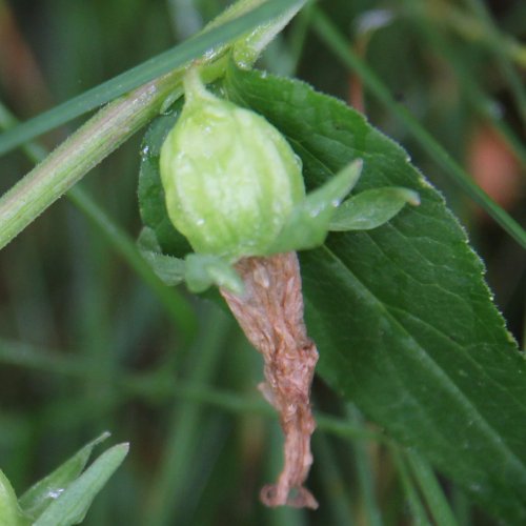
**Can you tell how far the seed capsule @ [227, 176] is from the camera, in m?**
Approx. 0.102 meters.

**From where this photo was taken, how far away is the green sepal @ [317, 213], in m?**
Approx. 0.099 meters.

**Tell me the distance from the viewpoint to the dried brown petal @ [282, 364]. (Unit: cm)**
Approx. 10.8 centimeters.

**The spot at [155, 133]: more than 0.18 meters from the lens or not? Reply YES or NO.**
NO.

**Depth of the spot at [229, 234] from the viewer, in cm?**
Approx. 10.2 centimeters.

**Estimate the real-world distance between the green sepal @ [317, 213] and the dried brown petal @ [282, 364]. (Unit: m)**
Approx. 0.014 meters.

